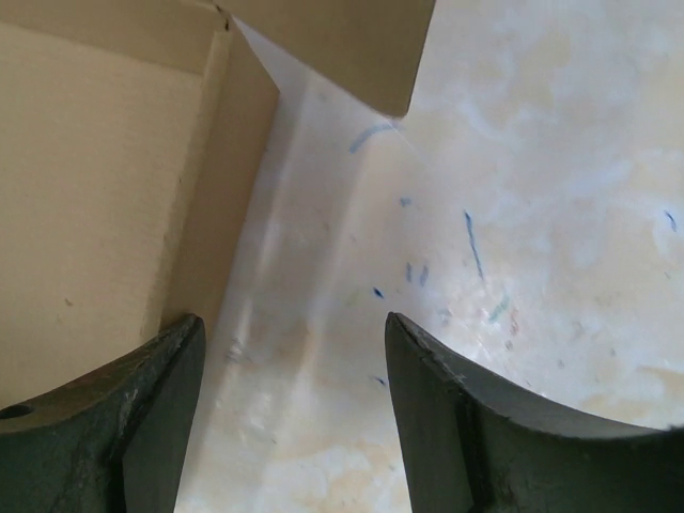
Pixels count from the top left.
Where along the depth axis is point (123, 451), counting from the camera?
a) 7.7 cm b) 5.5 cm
a)
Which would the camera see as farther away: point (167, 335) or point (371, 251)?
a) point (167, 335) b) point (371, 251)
b)
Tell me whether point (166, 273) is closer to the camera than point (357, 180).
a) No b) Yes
b)
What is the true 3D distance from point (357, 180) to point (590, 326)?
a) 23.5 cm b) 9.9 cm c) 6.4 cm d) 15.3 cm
b)
